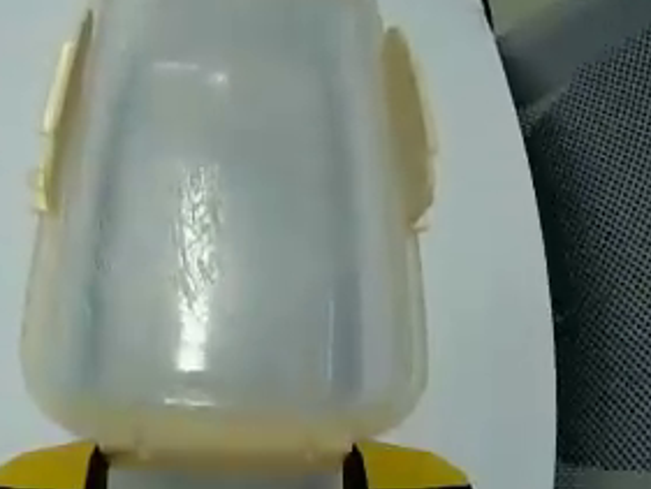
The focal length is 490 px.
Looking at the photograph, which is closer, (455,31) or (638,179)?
(638,179)

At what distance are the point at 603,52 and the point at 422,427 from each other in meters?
0.228

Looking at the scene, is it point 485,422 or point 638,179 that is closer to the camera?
point 485,422

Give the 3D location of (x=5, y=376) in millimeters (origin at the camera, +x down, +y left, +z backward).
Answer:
(54, 122, -157)

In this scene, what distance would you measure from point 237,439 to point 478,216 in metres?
0.164

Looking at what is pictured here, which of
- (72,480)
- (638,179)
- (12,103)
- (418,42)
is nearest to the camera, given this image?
(72,480)

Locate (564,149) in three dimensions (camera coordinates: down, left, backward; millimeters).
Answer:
(-54, -146, -269)

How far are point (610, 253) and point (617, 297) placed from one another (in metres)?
0.025

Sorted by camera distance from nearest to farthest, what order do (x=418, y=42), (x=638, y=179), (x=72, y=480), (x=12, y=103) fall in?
1. (x=72, y=480)
2. (x=12, y=103)
3. (x=638, y=179)
4. (x=418, y=42)

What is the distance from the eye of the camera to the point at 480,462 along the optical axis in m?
0.191

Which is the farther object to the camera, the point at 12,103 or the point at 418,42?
the point at 418,42

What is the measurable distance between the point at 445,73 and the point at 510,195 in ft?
0.255

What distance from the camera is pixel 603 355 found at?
0.775 ft

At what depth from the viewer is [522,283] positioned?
225mm

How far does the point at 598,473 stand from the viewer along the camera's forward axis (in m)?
0.215

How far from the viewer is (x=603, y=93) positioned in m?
0.246

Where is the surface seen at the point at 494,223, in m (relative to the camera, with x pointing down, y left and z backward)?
(-0.009, -0.084, -0.233)

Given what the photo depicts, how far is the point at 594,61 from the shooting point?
0.811ft

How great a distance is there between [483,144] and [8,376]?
0.248 meters

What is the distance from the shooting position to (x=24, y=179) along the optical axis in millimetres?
184

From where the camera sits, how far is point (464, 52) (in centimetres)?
27.0

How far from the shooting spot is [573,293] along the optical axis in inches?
10.19

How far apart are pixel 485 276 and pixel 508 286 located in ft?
0.044
